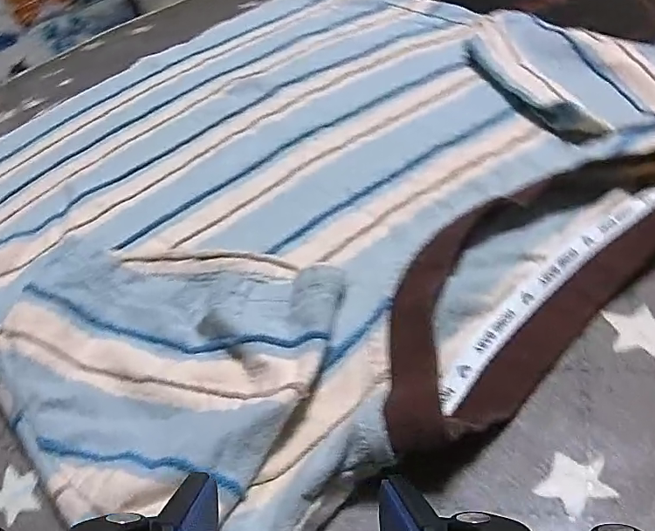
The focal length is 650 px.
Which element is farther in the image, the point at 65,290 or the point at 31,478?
the point at 65,290

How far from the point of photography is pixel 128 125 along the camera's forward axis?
0.40 m

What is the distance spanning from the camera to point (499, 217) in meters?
0.25

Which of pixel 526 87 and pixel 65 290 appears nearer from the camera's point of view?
pixel 65 290

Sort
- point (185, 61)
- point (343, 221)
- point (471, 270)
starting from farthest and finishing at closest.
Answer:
point (185, 61) → point (343, 221) → point (471, 270)

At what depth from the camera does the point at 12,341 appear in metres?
0.26

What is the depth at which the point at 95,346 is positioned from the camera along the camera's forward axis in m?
0.24

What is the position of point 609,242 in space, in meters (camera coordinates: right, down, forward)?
(0.105, -0.010, 0.229)

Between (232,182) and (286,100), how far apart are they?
0.08m

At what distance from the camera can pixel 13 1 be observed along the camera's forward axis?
1521 millimetres

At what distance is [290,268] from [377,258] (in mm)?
34

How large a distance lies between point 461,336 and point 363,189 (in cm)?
10.1

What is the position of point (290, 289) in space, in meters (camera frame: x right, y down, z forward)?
(-0.014, 0.009, 0.244)

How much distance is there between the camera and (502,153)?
0.29 meters

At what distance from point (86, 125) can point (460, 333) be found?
1.029ft

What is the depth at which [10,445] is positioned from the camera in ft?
0.71

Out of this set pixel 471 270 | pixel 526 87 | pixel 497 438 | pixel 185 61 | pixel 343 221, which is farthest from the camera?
pixel 185 61

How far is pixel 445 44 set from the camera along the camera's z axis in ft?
1.32

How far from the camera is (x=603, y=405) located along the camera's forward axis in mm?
185

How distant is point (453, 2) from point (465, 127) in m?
0.23

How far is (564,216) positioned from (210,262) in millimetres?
144

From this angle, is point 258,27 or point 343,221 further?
point 258,27

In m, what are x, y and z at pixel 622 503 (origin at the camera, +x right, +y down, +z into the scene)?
(0.082, 0.063, 0.159)
